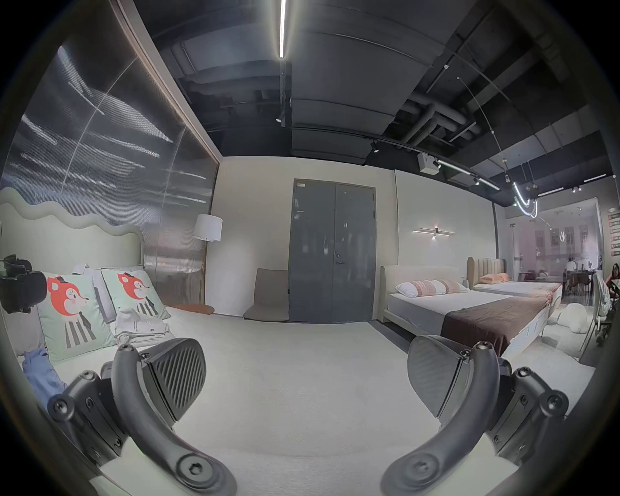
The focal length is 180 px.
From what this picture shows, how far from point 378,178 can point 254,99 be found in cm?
270.1

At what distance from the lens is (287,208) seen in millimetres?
2880

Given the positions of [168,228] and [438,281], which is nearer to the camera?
[168,228]

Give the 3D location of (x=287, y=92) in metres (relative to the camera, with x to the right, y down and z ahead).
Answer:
(-0.256, -1.798, 1.600)

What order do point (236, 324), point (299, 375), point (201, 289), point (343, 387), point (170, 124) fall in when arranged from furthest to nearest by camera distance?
point (201, 289) → point (170, 124) → point (236, 324) → point (299, 375) → point (343, 387)

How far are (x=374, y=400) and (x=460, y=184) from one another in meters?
4.94

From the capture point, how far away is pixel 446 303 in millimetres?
1768

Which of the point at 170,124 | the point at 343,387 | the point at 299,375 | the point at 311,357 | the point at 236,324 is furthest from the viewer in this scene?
the point at 170,124

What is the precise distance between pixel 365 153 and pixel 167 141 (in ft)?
9.36

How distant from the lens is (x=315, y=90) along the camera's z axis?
1510 mm

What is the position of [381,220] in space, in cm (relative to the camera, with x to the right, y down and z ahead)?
(123.6, -49.1, 301.8)

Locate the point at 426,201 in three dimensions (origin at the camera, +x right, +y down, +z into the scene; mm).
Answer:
(2309, -935, 3115)

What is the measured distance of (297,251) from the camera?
2.85 metres

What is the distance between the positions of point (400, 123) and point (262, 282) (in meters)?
3.72

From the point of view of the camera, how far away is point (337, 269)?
9.493 feet

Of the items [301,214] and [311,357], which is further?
[301,214]

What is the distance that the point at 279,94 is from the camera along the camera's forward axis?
7.920 ft

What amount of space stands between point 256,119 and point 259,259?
8.883 ft

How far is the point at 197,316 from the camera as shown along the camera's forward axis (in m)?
1.11

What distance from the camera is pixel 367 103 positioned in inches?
63.86

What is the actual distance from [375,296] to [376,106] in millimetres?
2823

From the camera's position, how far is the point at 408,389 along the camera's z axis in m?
0.47

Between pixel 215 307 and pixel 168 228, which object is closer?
pixel 168 228
